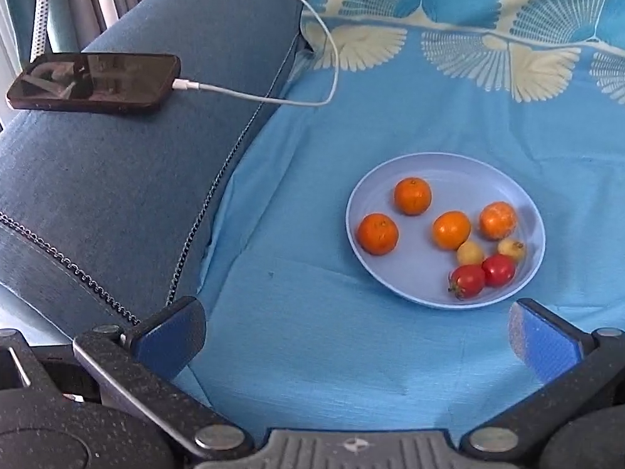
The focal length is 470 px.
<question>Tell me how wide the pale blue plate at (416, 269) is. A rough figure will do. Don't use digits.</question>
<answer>Nineteen centimetres</answer>
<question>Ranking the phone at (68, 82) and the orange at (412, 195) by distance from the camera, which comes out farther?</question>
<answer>The orange</answer>
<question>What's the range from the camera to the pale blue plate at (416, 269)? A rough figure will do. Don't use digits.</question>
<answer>Forty-two centimetres</answer>
